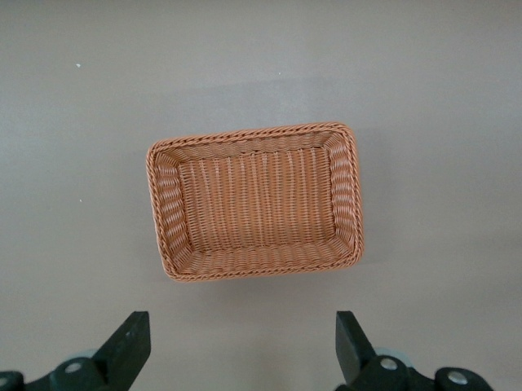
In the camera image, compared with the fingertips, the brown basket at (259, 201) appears higher.
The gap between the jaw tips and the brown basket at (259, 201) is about 41.8 cm.
